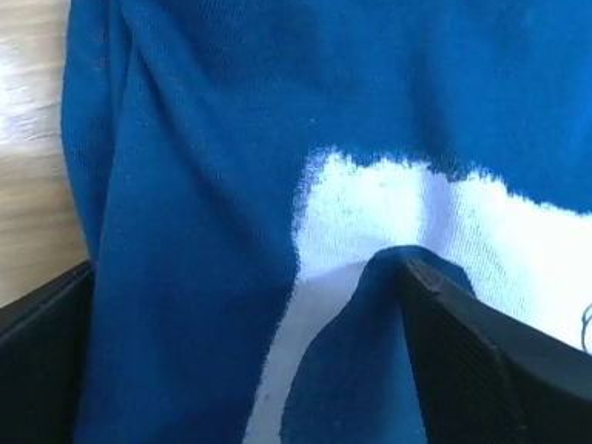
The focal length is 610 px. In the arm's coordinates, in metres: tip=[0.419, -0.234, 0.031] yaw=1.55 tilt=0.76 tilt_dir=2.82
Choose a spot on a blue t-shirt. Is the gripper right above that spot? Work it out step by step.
Blue t-shirt: pixel (366, 48)
Going straight down, the gripper lands at: (249, 274)
Error right in the picture ≈ 0.025 m
Error up in the picture ≈ 0.054 m
Picture right, in the arm's axes = (cos(yaw), sin(yaw)) = (cos(1.55), sin(1.55)) = (0.021, 1.000)
Picture up, in the arm's axes = (-sin(yaw), cos(yaw)) = (-1.000, 0.021)
Move = error right × picture right + error up × picture up = 0.025 × (0.021, 1.000) + 0.054 × (-1.000, 0.021) = (-0.053, 0.026) m
Goal = tip + move = (0.419, -0.234) + (-0.053, 0.026) = (0.366, -0.208) m
Length of the move = √((-0.053)² + 0.026²) = 0.059 m
Lined up (within 0.02 m)? 0.059 ≥ 0.02, so no
